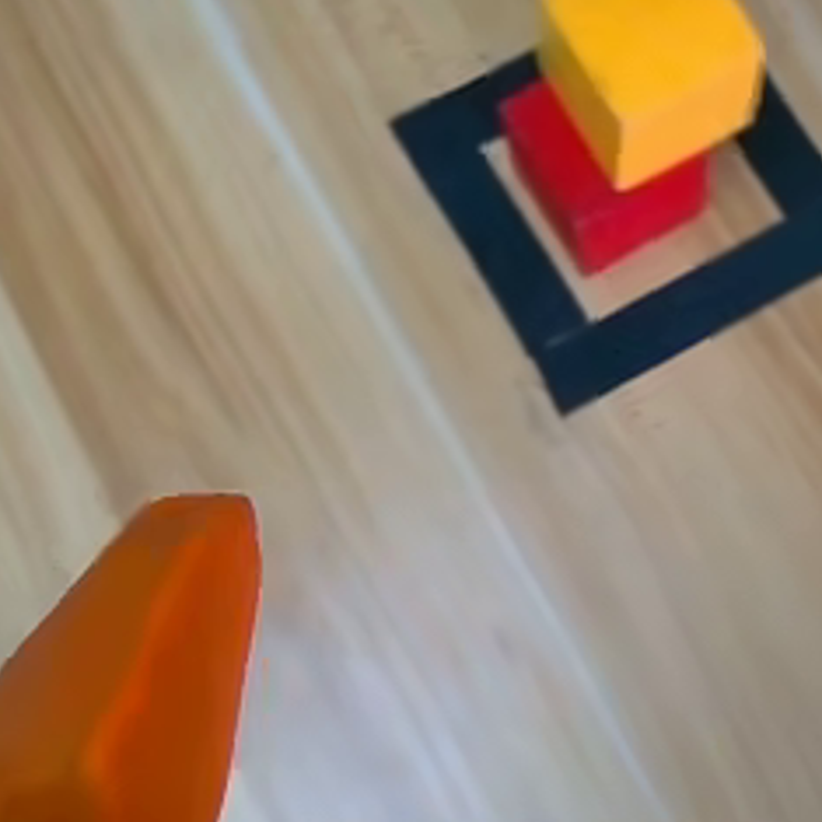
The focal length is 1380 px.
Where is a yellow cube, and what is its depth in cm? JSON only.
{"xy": [648, 50], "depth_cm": 31.2}
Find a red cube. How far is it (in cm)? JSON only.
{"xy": [603, 222], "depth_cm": 35.8}
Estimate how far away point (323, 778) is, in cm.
36.1
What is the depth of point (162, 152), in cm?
39.7
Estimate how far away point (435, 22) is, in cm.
40.3
